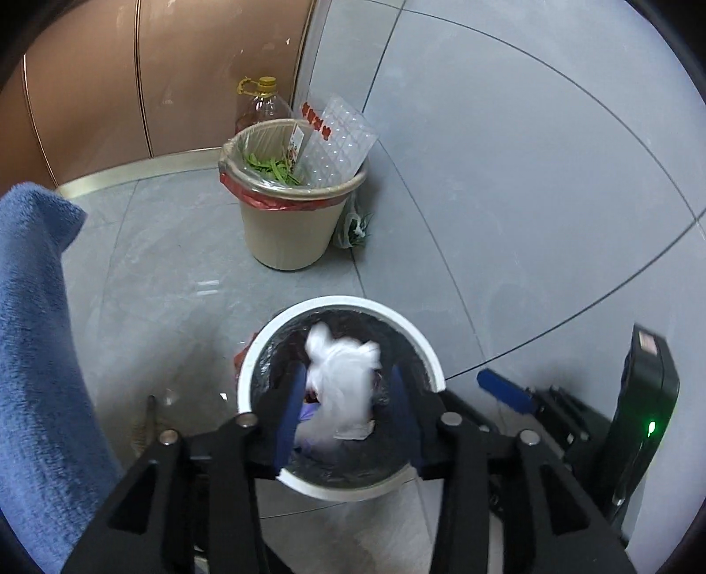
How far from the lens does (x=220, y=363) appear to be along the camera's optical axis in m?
0.505

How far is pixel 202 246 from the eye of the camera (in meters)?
0.619

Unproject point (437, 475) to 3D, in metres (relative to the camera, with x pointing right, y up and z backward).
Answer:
(0.026, -0.053, -0.065)

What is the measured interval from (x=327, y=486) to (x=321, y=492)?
12 millimetres

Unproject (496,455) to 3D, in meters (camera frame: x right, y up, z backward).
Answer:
(0.044, -0.047, -0.062)

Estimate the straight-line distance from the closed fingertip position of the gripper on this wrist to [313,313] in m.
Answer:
0.208

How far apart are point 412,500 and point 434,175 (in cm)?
62.2

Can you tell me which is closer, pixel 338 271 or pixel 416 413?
pixel 416 413

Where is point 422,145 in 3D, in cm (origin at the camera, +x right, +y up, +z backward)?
(11.7, 23.9, -37.2)

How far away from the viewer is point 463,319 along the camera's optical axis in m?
0.343

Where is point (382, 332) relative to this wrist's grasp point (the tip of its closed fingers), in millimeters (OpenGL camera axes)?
(45, -14, -237)

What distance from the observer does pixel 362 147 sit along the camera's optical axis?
16.36 inches

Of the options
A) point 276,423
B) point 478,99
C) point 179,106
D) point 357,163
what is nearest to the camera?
point 276,423

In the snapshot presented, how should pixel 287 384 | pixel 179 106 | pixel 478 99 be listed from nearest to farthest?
pixel 287 384
pixel 478 99
pixel 179 106

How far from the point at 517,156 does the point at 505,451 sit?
283mm

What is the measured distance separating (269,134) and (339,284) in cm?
39.4

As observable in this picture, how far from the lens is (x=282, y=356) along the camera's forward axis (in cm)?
33.0

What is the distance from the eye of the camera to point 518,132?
207 millimetres

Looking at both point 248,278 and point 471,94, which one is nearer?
point 471,94

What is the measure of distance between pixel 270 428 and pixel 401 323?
0.934 feet

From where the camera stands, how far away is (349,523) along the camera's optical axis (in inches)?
15.79

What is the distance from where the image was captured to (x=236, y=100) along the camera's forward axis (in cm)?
56.0

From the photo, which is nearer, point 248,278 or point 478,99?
point 478,99

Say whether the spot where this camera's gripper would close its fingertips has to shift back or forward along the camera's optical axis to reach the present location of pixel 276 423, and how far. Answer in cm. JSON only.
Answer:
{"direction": "back", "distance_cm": 5.2}

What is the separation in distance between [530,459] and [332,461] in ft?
1.096

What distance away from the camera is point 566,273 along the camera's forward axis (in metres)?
0.192

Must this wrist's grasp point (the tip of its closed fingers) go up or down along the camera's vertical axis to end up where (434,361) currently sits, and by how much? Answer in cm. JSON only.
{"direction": "down", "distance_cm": 4.9}
